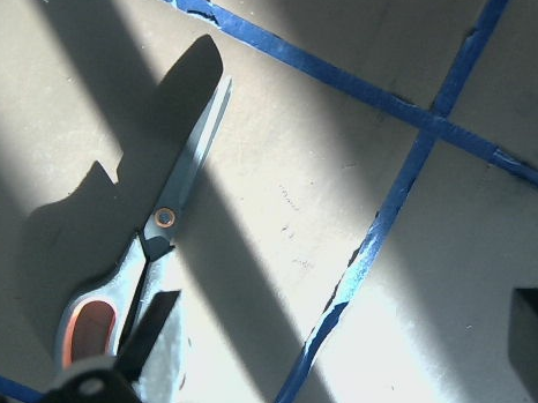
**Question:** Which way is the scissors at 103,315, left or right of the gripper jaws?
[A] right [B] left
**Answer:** B

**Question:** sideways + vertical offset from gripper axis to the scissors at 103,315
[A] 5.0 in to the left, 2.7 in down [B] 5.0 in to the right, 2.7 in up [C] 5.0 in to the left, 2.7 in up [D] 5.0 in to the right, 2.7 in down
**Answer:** A

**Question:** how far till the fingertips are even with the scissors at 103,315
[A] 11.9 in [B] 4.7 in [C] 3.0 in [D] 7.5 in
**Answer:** B

